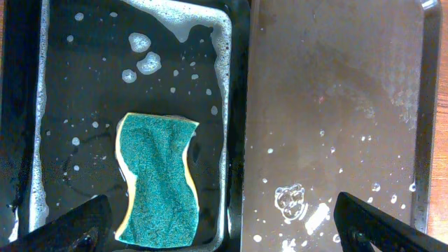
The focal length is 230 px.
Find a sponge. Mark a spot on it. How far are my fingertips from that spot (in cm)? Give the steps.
Where the fingertips would meet: pixel (222, 207), depth ≈ 9.5 cm
Sponge: pixel (159, 224), depth ≈ 21.8 cm
Forward = object depth - fingertip depth = 21.8 - 9.5 = 12.3 cm
Right of the fingertips ≈ -6.3 cm
Down from the fingertips ≈ 6.1 cm
Total distance = √(forward² + right² + down²) = √(12.3² + (-6.3)² + 6.1²) = 15.1 cm
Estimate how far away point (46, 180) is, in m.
0.20
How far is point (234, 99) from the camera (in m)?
0.25
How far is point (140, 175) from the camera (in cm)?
21.6
